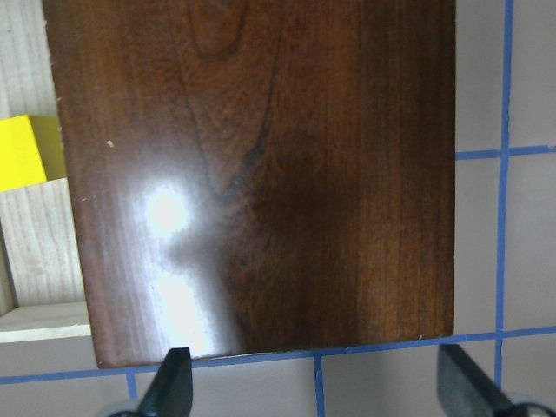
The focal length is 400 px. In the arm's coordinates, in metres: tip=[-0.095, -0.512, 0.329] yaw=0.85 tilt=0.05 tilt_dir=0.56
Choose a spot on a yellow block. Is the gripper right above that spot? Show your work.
Yellow block: at (31, 156)
Where the gripper would land: (291, 270)
Offset right in the picture ≈ -0.188 m
Offset up in the picture ≈ 0.084 m
Picture right, in the arm's axes = (cos(yaw), sin(yaw)) = (cos(0.85), sin(0.85)) = (0.660, 0.751)
Picture up, in the arm's axes = (-sin(yaw), cos(yaw)) = (-0.751, 0.660)
Move = offset right · picture right + offset up · picture up = -0.188 · (0.660, 0.751) + 0.084 · (-0.751, 0.660) = (-0.187, -0.086) m
New position = tip + move = (-0.095, -0.512) + (-0.187, -0.086) = (-0.282, -0.598) m
Distance to move = √((-0.187)² + (-0.086)²) = 0.206 m
Lined up (within 0.02 m)? 0.206 ≥ 0.02, so no
